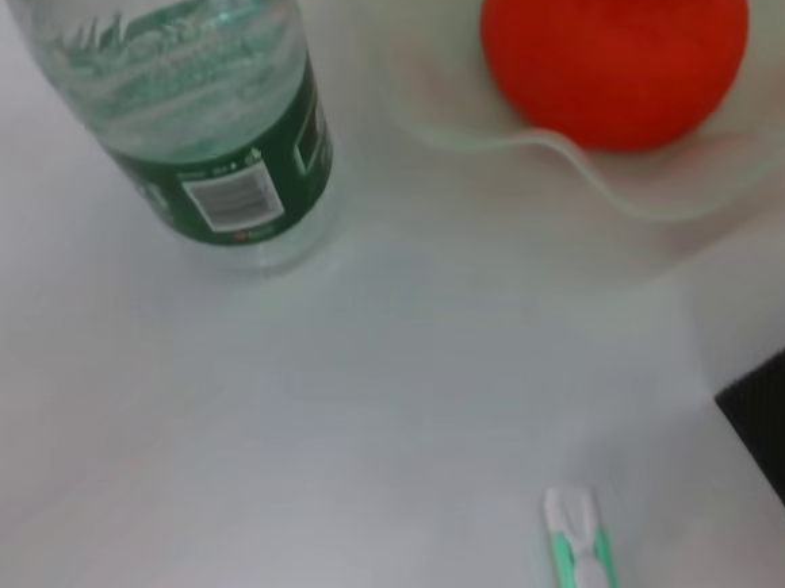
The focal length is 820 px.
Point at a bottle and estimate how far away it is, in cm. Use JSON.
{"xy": [217, 115], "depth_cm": 19.0}
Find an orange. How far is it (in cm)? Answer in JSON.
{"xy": [615, 41], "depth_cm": 25.0}
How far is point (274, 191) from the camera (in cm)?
22.4
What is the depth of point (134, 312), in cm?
26.6
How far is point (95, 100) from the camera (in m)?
0.18
